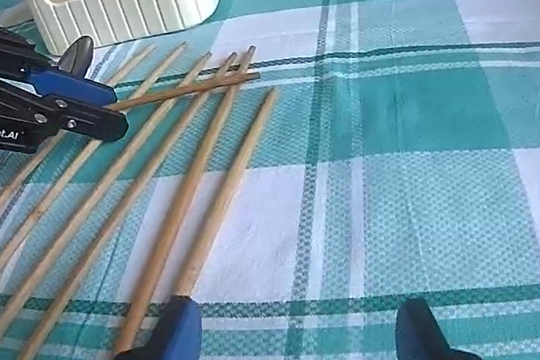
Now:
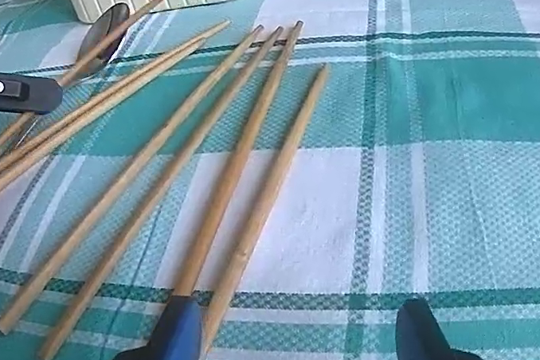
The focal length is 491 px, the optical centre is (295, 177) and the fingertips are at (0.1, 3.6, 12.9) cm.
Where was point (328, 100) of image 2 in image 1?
[276, 122]
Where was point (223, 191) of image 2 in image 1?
[177, 212]
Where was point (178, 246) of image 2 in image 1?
[136, 264]
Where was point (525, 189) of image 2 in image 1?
[460, 195]
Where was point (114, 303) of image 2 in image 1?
[80, 318]
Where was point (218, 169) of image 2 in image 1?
[173, 191]
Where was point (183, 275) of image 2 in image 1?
[140, 290]
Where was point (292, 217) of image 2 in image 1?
[239, 233]
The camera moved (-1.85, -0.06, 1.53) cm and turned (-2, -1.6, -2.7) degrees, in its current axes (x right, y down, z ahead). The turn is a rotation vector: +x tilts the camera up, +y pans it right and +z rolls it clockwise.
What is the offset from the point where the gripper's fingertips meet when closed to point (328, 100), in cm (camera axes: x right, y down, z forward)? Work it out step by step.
Same point in image 1: (276, 122)
Lens distortion: small
Corrected for the turn = (276, 122) rotated by (2, 1.6, 2.7) degrees = (293, 104)
Parallax in x = 293 − 328 = -35 px
Pixels from centre = 293 − 295 = -2 px
Depth = (focal length × move right − pixels from centre × move ahead) ÷ parallax = (491 × (-1.85) − (-2) × 1.53) ÷ (-35) = (-908.35 − (-3.06)) ÷ (-35) = -905.29 ÷ (-35) = 25.9 cm
Right of the camera = (x − centre x) × depth ÷ focal length = (328 − 295) × 25.9 ÷ 491 = 1.7 cm
Down from the camera = (y − centre y) × depth ÷ focal length = (100 − 177) × 25.9 ÷ 491 = -4.1 cm
From the fingertips = (right, down, depth) − fingertips = (1.7, -4.1, 25.9) − (0.1, 3.6, 12.9) = (1.6, -7.7, 13.0) cm
Is that point where the fingertips would close? no
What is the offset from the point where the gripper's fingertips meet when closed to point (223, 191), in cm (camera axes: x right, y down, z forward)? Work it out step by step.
Same point in image 1: (177, 212)
Lens distortion: too large to triangulate
Estimated depth ≈ 21.4 cm
Right of the camera = (x − centre x) × depth ÷ focal length = (223 − 295) × 21.4 ÷ 491 = -3.1 cm
Down from the camera = (y − centre y) × depth ÷ focal length = (191 − 177) × 21.4 ÷ 491 = 0.6 cm
From the fingertips = (right, down, depth) − fingertips = (-3.1, 0.6, 21.4) − (0.1, 3.6, 12.9) = (-3.2, -3.0, 8.5) cm
Is that point where the fingertips would close? no
